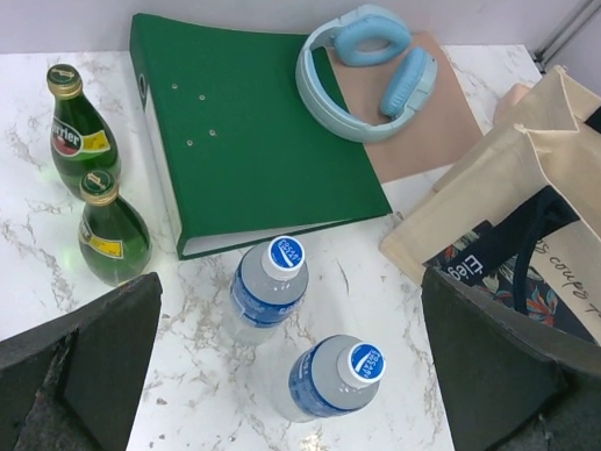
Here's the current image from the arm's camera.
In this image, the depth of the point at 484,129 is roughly 29.8 inches.
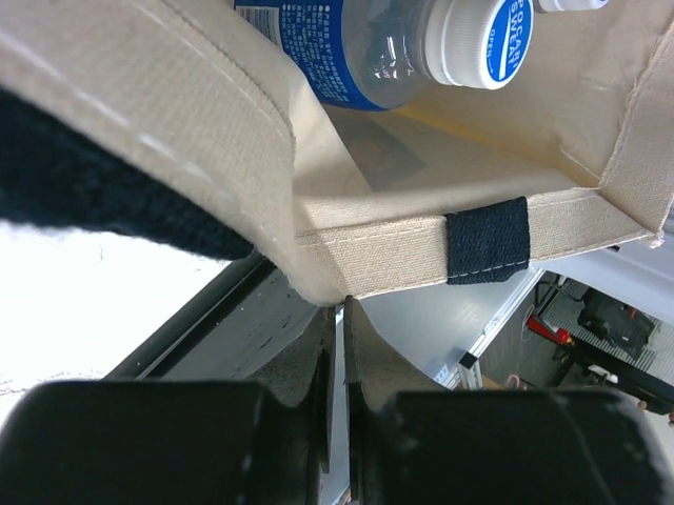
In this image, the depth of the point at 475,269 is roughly 6.7 inches.
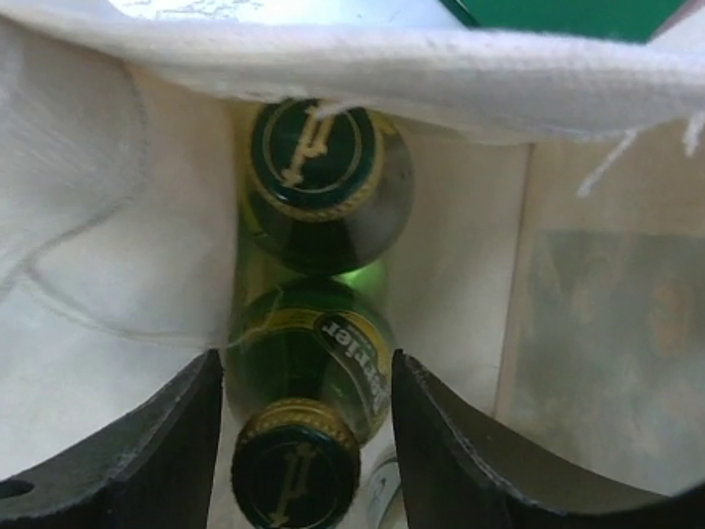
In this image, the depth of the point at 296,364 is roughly 6.9 inches.
